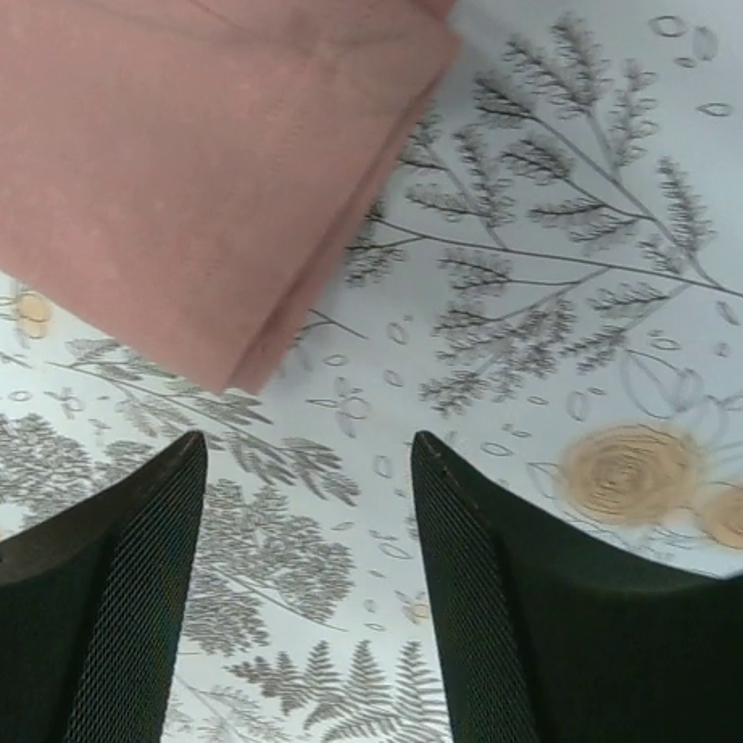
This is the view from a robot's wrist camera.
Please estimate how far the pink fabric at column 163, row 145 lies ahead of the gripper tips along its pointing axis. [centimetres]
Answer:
Around 6.8 cm
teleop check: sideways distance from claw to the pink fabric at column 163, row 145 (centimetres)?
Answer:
3.8 cm left
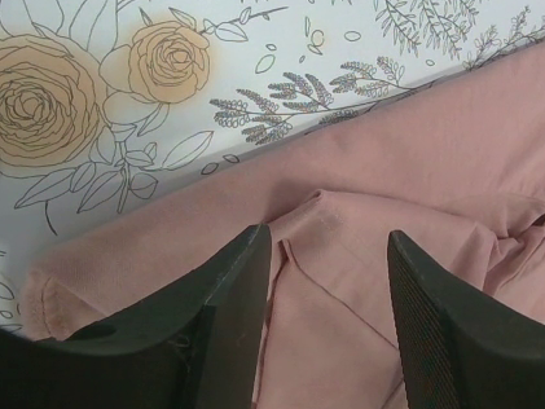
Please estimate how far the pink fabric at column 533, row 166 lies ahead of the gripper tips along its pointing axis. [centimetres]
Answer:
Around 11.9 cm
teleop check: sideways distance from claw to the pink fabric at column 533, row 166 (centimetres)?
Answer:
12.4 cm right
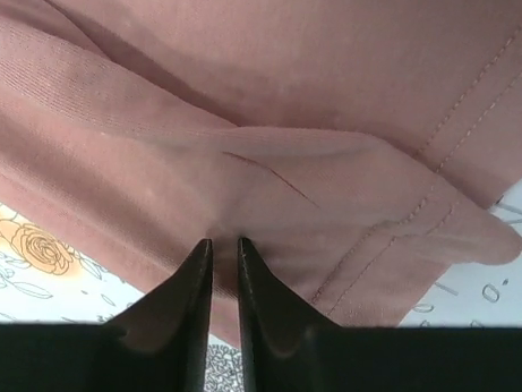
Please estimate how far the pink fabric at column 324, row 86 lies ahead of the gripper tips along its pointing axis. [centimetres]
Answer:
Around 1.6 cm
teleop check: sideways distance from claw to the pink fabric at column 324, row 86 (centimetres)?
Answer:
2.7 cm right
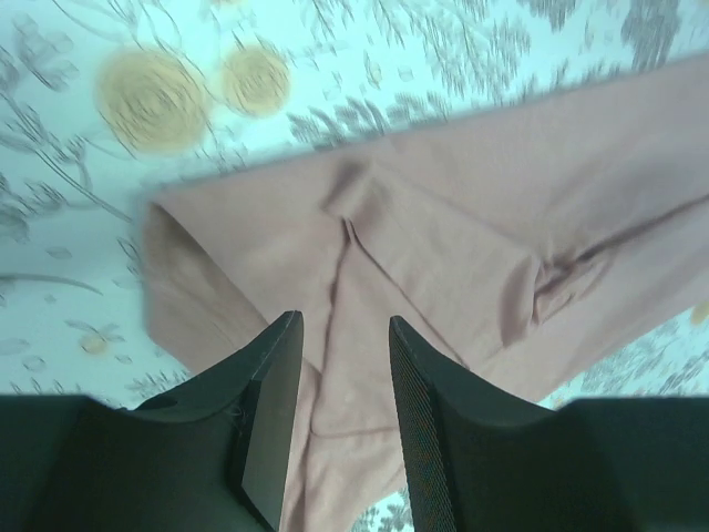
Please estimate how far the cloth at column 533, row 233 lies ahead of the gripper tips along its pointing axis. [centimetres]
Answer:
Around 12.0 cm
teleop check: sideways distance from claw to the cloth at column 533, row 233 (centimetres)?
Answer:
12.4 cm right
